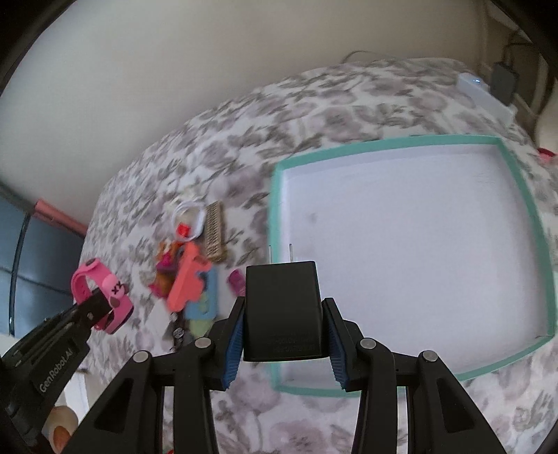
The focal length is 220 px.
closer to viewer the spot at (198,185) vs the spot at (231,409)	The spot at (231,409).
the spot at (398,299) observed depth	0.168 meters.
the spot at (121,288) vs the spot at (220,292) nearer	The spot at (121,288).
